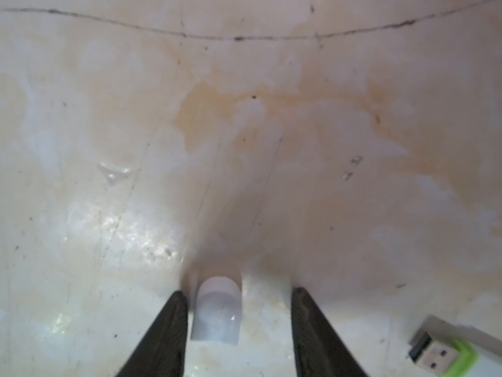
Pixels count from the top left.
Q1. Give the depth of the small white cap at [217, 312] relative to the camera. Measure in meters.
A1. Around 0.087 meters

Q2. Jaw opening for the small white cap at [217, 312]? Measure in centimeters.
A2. Around 1.6 centimeters

